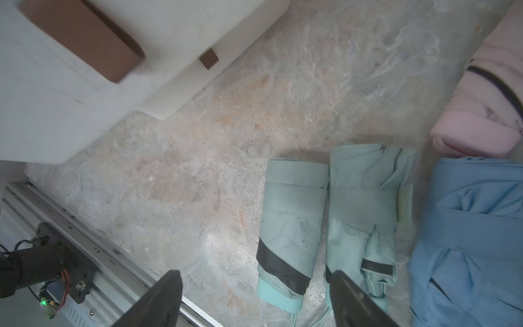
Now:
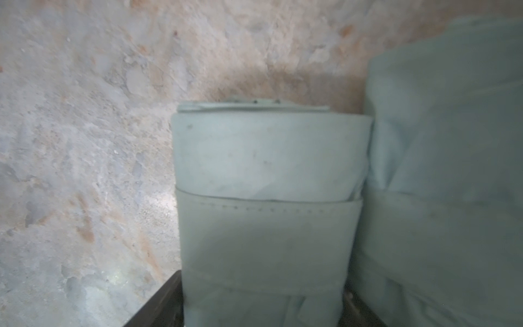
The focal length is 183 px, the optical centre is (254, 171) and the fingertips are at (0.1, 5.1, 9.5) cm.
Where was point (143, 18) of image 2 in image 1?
[258, 131]
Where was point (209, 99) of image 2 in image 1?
[278, 156]
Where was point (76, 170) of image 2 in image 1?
[220, 180]
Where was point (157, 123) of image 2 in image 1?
[256, 164]
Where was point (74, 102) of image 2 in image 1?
[227, 155]
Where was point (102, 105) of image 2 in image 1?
[237, 156]
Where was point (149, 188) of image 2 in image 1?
[248, 189]
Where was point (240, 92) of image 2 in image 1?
[288, 155]
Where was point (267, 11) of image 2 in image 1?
[299, 131]
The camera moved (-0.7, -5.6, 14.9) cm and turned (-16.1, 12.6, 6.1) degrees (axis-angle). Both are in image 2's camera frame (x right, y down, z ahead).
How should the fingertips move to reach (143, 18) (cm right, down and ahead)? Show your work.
Same point in image 1: (258, 131)
Lens distortion: small
Without the rotation = (258, 131) rotated by (16.1, -12.6, -6.1) degrees = (207, 72)
Disparity in x = 207 − 143 = 64 px
Pixels from centre = 207 − 254 = -47 px
Depth = (focal length × move right − pixels from centre × move ahead) ÷ disparity = (183 × (-0.7) − (-47) × 14.9) ÷ 64 = (-128.1 − (-700.3)) ÷ 64 = 572.2 ÷ 64 = 8.9 cm
Right of the camera ≈ -5.4 cm
Down from the camera ≈ -7.0 cm
Offset = (right, down, depth) − fingertips = (-5.4, -7.0, 8.9) − (0.1, 5.1, 9.5) = (-5.5, -12.1, -0.6) cm
Would closing now pinch that exact spot? no
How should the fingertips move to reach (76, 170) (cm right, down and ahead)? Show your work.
Same point in image 1: (220, 180)
Lens distortion: small
Without the rotation = (220, 180) rotated by (16.1, -12.6, -6.1) degrees = (173, 133)
Disparity in x = 173 − 76 = 97 px
Pixels from centre = 173 − 254 = -81 px
Depth = (focal length × move right − pixels from centre × move ahead) ÷ disparity = (183 × (-0.7) − (-81) × 14.9) ÷ 97 = (-128.1 − (-1206.9)) ÷ 97 = 1078.8 ÷ 97 = 11.1 cm
Right of the camera = (x − centre x) × depth ÷ focal length = (76 − 254) × 11.1 ÷ 183 = -10.8 cm
Down from the camera = (y − centre y) × depth ÷ focal length = (170 − 171) × 11.1 ÷ 183 = -0.1 cm
Offset = (right, down, depth) − fingertips = (-10.8, -0.1, 11.1) − (0.1, 5.1, 9.5) = (-10.9, -5.2, 1.6) cm
Would closing now pinch that exact spot? no
